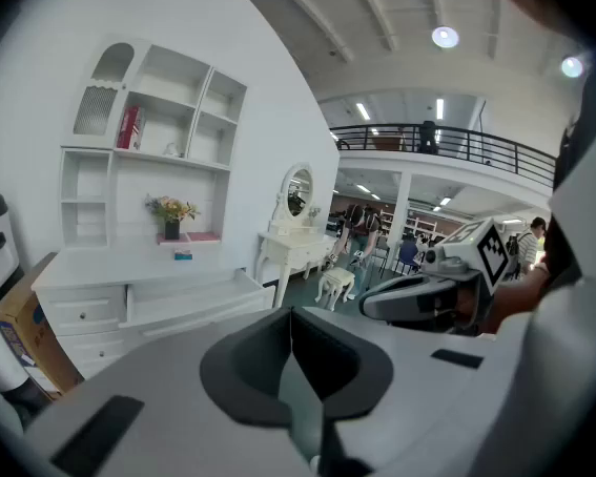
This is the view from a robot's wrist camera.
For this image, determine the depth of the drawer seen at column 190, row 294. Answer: 64.0 centimeters
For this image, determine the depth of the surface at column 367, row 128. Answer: 381.7 centimeters
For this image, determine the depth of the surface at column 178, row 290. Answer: 63.3 centimeters
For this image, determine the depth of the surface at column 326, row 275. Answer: 179.3 centimeters
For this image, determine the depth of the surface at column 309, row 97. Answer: 155.4 centimeters
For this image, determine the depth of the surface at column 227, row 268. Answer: 73.5 centimeters
